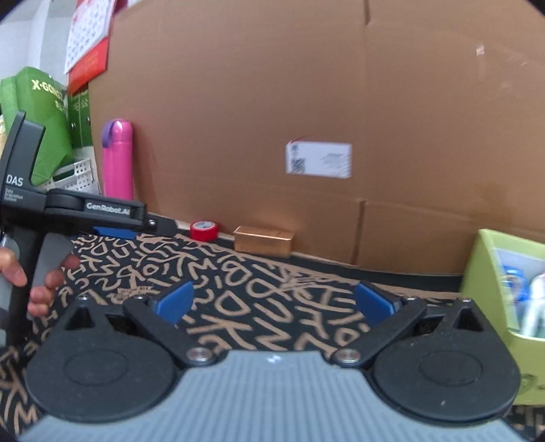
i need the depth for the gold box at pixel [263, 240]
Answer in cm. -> Looks like 35.0 centimeters.
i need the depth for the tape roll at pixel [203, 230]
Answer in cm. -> Looks like 38.6 centimeters.
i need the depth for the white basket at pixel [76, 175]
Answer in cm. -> Looks like 57.5 centimeters.
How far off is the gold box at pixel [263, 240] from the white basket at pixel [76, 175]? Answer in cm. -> The distance is about 63.0 centimeters.
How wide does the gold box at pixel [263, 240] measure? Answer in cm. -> I'd say 3.9 centimeters.
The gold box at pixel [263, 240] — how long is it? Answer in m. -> Around 0.083 meters, longest side.
